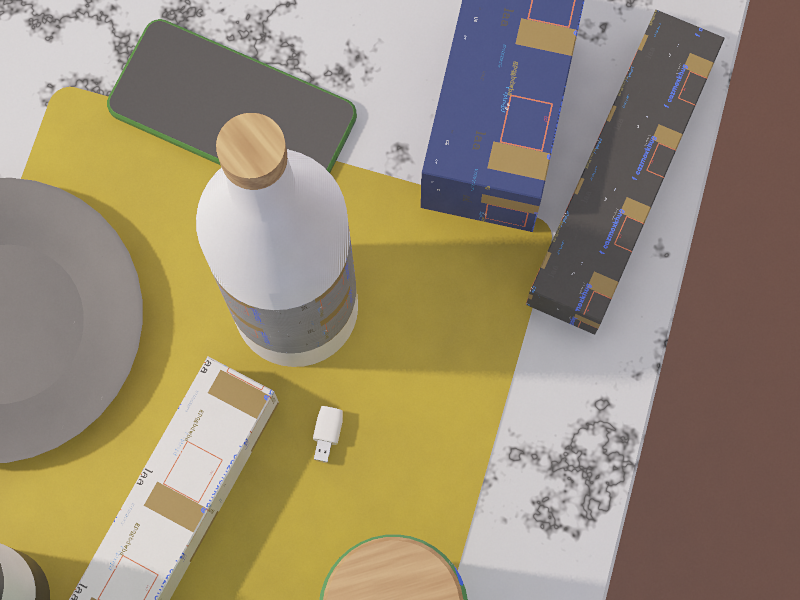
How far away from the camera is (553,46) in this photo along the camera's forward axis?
0.978 metres

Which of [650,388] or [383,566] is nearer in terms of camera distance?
[383,566]

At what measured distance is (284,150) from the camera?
0.722 metres

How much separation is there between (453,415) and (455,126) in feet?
0.569

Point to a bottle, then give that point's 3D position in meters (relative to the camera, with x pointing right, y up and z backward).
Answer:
[278, 245], at (-0.058, 0.026, -0.796)

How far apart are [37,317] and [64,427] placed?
2.93 inches

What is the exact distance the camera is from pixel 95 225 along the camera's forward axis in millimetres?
1009

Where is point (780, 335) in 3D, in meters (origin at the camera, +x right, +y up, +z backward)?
(0.425, -0.040, -1.857)

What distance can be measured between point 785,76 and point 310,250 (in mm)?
1244

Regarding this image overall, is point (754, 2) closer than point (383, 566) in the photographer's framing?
No

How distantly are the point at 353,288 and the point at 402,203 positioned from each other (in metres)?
0.105

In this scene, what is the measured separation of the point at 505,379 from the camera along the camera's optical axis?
1.004 metres

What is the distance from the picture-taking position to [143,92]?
104.0 centimetres

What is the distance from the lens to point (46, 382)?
1.001m

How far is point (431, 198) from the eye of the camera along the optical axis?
1.004m

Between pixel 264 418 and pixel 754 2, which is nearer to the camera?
pixel 264 418

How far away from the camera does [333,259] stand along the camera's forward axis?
2.718ft

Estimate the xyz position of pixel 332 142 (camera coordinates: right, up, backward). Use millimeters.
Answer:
(-42, 98, -1031)
